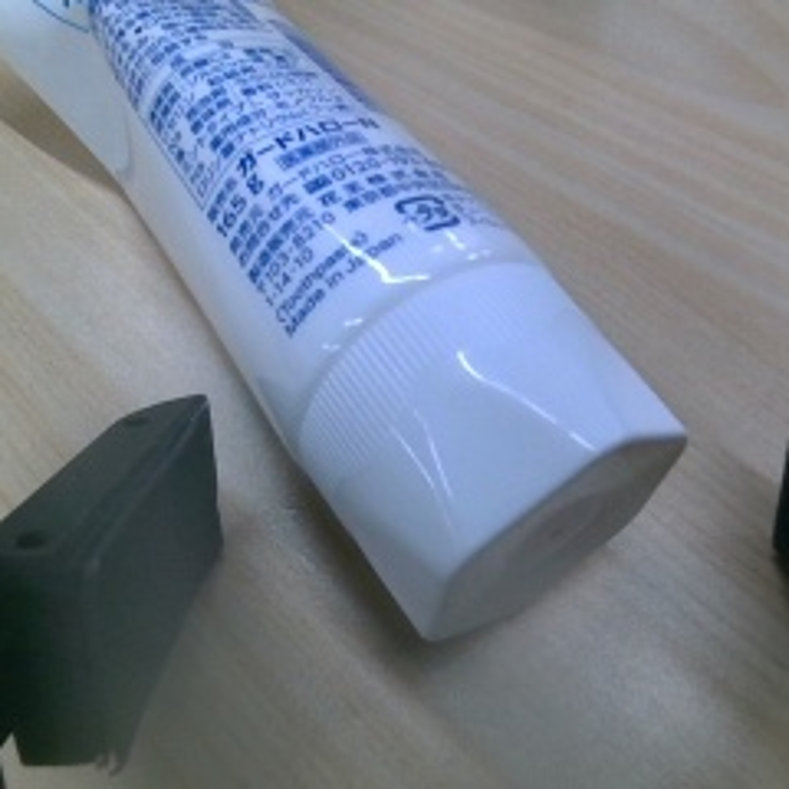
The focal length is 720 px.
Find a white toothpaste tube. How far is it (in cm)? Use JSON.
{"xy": [484, 438], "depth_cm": 7.1}
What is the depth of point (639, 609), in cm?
9.9
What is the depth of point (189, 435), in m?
0.081
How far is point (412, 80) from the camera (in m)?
0.151
